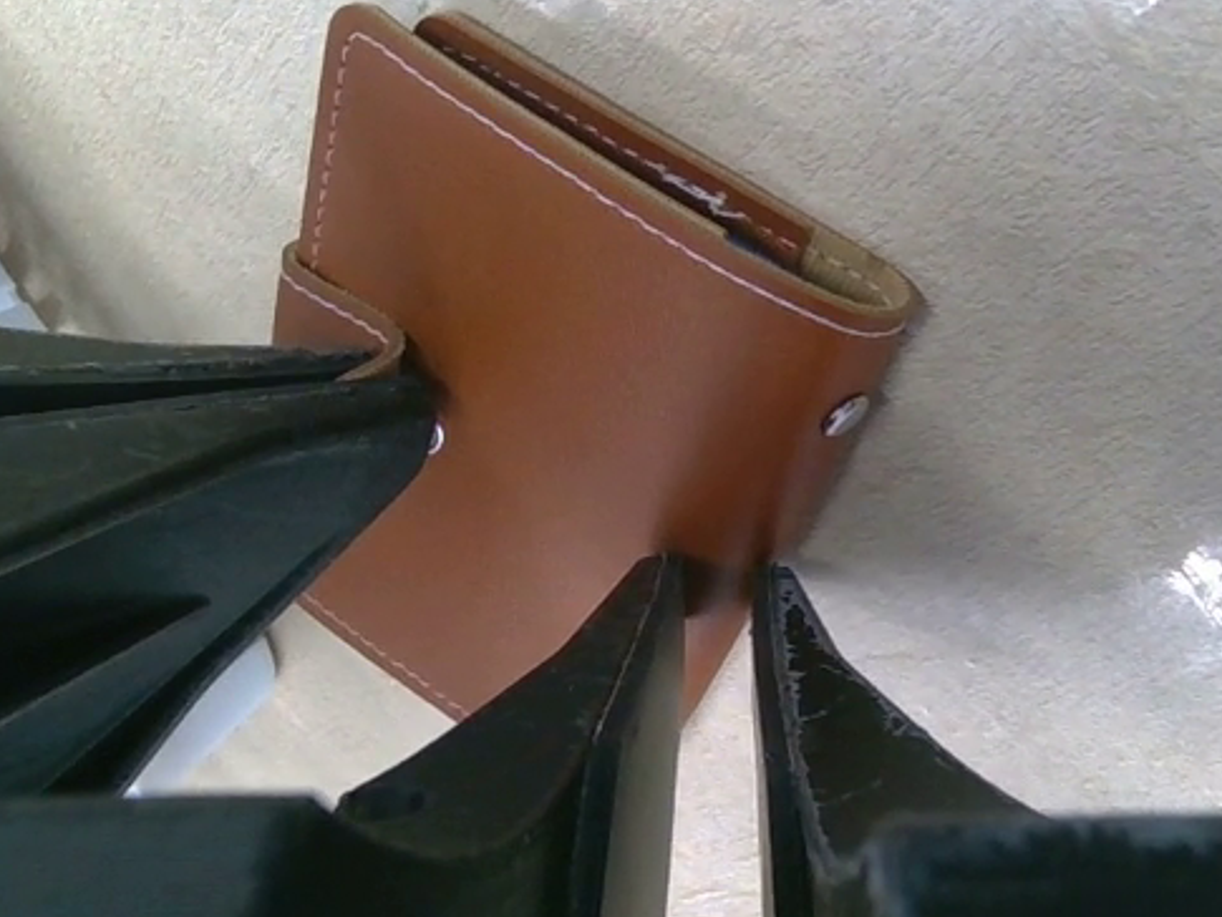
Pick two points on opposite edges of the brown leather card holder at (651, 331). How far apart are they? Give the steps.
Actual span ≈ 8.0 cm
Edges: (283, 264), (785, 554)
Span in the image = √((785 - 283)² + (554 - 264)²) = 580 px
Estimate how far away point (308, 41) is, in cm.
15.0
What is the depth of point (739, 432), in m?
0.134
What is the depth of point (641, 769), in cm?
9.6
